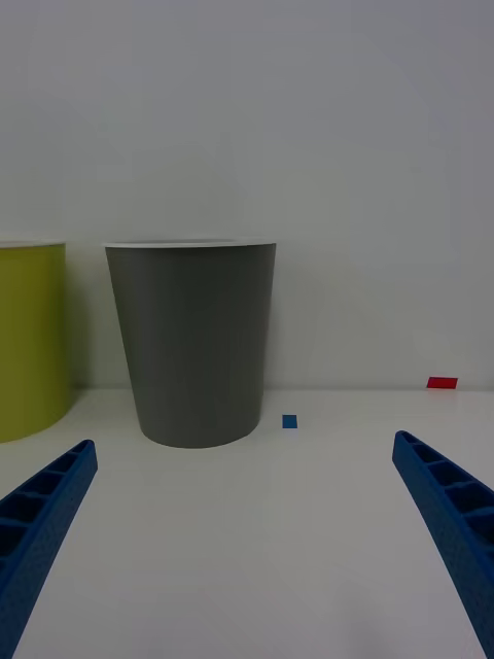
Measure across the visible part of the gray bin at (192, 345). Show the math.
Actual size: about 16.3 cm
Edge pixels: (124, 344), (266, 344)
Apparent size = 266 - 124 = 142 px
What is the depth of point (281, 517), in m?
0.349
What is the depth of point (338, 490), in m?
0.382
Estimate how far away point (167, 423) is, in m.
0.452
